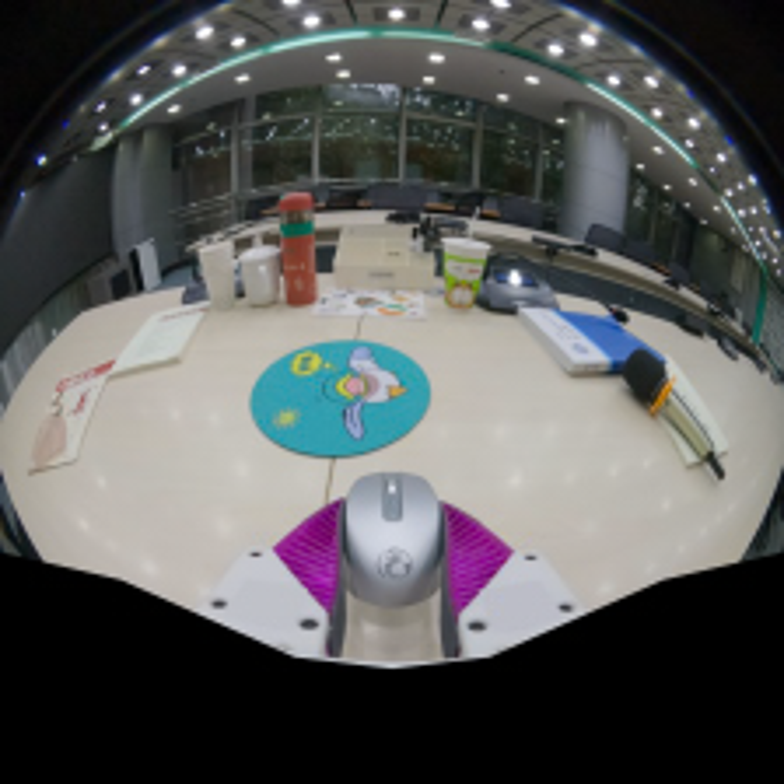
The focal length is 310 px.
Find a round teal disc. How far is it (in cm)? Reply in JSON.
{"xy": [341, 397], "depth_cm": 35.3}
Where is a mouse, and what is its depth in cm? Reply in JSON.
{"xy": [379, 565], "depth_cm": 11.5}
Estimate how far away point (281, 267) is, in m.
0.560
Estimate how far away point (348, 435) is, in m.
0.306
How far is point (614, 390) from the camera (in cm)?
39.3
